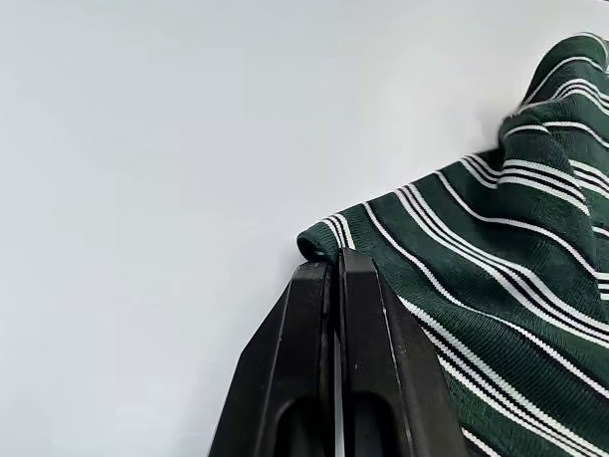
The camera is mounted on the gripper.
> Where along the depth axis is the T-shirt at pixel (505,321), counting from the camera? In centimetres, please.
8.9 centimetres
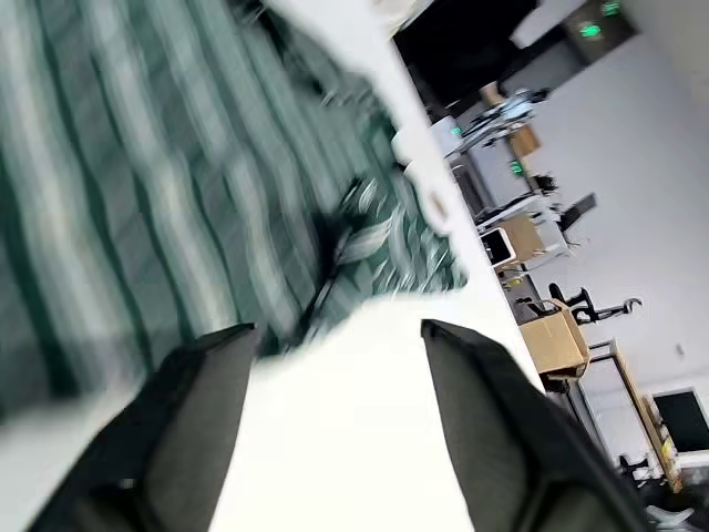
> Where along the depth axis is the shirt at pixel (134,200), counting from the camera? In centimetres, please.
13.2 centimetres
